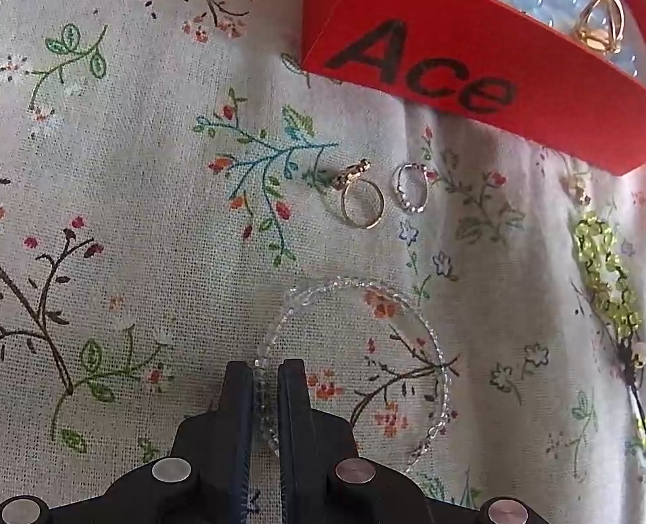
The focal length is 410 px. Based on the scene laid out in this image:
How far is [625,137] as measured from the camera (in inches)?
7.20

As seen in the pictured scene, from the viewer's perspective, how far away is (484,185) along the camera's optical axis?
17.8 cm

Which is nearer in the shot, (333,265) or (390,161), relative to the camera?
(333,265)

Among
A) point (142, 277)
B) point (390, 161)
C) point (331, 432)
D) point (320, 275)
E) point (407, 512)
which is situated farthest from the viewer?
point (390, 161)

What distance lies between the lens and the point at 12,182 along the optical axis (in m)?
0.109

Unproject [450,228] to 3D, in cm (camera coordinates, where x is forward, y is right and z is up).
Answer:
(17.1, 4.6, 1.2)

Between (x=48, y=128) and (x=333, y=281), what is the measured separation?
0.095 meters

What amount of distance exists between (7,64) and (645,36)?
28.8cm

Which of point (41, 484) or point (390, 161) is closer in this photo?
point (41, 484)

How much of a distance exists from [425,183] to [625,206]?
133 mm

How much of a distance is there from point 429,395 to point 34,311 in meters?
0.118

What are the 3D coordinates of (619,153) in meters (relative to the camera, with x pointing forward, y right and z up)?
(0.197, 0.145, 0.050)

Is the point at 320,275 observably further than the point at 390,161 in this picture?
No

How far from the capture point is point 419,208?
16.6 centimetres

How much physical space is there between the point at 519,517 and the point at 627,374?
0.500 ft

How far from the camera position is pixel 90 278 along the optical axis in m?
0.114

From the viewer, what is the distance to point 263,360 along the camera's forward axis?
0.127m

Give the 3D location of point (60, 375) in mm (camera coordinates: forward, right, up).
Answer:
(104, -64, -29)

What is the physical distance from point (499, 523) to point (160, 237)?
10.6cm

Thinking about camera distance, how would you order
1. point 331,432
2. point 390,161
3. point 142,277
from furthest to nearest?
point 390,161 > point 142,277 > point 331,432

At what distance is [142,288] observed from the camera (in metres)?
0.120

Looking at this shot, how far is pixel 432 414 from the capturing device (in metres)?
0.145

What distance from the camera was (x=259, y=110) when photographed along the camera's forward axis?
0.146m
